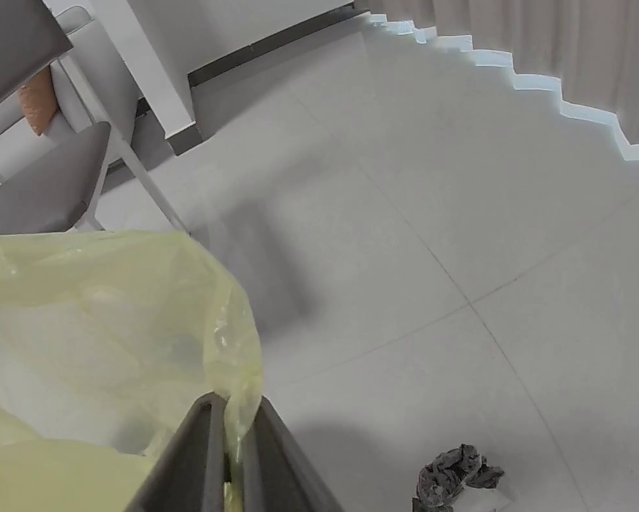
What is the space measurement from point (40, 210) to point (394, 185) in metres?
0.791

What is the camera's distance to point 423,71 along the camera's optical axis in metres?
1.202

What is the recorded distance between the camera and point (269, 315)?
72.1 cm

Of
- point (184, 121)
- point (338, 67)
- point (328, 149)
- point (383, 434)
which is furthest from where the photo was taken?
point (338, 67)

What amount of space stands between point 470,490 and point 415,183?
67.1cm

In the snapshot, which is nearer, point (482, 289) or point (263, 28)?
point (482, 289)

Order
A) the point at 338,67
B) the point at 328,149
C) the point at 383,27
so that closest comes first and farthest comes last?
the point at 328,149
the point at 338,67
the point at 383,27

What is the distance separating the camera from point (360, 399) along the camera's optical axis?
582 mm

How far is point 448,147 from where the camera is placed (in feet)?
3.006

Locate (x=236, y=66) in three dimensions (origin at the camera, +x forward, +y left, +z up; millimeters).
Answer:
(1726, 441, 1105)

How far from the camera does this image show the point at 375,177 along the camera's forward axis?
90.9cm

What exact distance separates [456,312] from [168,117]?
1.164 meters

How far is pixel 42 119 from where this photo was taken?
87.0cm

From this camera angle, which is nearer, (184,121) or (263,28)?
(184,121)

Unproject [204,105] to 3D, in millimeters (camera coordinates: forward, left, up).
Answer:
(1498, 552, 753)

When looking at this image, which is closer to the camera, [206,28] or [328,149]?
[328,149]

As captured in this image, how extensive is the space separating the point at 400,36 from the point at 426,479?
1729 millimetres

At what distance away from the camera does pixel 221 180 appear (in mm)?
1068

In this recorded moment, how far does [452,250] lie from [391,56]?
1052 millimetres

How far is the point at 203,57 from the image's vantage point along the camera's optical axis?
5.289 feet

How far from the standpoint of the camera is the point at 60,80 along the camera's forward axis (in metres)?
0.832

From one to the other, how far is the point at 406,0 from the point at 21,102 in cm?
168.2

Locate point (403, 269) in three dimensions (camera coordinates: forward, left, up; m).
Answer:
(0.721, -0.178, -0.029)
